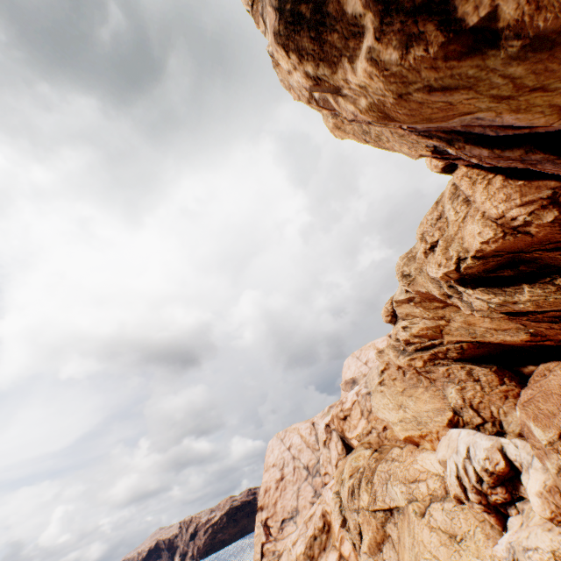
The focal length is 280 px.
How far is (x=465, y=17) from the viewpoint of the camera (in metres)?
4.04

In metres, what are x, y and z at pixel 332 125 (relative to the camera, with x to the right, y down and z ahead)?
(4.20, -12.45, 22.58)

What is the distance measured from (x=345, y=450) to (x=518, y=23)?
80.7 metres

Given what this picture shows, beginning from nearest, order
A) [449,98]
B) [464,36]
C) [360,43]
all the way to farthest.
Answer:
[464,36] → [449,98] → [360,43]

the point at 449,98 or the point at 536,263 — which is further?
the point at 536,263

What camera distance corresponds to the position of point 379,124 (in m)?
9.50

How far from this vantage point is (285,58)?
21.7 feet

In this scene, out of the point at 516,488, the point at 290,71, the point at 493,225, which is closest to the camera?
the point at 290,71

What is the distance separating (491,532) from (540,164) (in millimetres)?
41769

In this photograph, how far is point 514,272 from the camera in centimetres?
1816

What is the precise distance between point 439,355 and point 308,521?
5424cm

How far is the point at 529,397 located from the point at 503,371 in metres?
6.02

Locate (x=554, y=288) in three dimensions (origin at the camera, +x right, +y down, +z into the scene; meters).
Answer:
(16.59, 0.50, 16.98)

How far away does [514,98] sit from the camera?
4699 mm

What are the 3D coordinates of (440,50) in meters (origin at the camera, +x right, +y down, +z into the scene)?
(2.44, -3.51, 4.28)

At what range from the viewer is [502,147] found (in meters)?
8.86

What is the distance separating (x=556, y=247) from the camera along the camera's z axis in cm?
1569

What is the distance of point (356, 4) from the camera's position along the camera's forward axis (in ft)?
16.8

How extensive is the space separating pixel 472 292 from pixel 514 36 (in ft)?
68.2

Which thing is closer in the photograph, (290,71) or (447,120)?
(447,120)

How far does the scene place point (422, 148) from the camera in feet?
50.8

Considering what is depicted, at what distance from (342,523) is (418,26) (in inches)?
2498
